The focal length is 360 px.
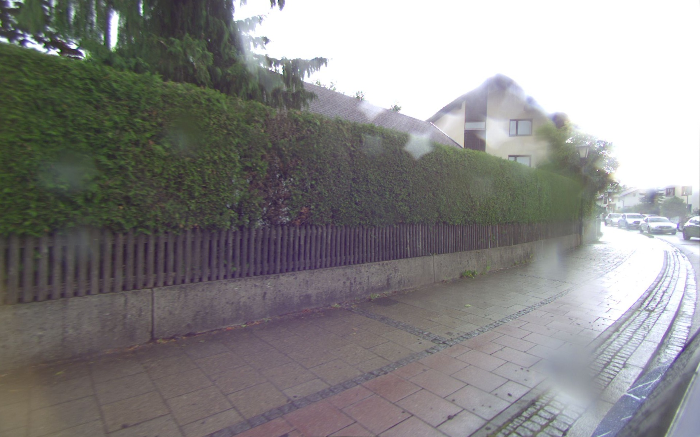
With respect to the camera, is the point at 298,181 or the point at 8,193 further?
the point at 298,181

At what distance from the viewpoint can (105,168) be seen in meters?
3.26

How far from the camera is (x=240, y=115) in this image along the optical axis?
409 centimetres

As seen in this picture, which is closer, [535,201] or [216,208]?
[216,208]

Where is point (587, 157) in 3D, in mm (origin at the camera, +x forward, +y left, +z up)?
(15155, -10135, 2287)

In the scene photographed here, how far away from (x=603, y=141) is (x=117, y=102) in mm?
18954

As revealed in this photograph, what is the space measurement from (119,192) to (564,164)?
57.7 ft

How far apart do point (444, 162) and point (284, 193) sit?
354cm

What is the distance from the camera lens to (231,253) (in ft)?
13.4

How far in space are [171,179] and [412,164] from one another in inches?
153

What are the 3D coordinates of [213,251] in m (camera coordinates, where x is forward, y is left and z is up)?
(4.32, 1.57, -0.42)

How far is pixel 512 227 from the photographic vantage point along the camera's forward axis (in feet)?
30.2

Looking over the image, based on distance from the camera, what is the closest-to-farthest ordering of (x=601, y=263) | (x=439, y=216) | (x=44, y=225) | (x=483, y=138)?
(x=44, y=225)
(x=439, y=216)
(x=601, y=263)
(x=483, y=138)

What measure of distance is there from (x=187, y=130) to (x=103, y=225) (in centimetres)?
117

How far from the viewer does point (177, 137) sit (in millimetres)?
3605

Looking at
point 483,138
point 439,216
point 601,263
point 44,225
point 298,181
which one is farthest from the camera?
point 483,138

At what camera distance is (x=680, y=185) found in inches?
2206

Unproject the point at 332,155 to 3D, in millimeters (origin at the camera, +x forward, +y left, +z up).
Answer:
(5051, 179, 793)

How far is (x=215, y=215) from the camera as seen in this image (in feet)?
12.8

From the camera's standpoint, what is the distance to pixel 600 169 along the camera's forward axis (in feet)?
54.1

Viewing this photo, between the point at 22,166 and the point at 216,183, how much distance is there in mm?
1545

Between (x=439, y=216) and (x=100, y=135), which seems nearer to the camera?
(x=100, y=135)

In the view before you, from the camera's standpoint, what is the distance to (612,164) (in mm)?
16556
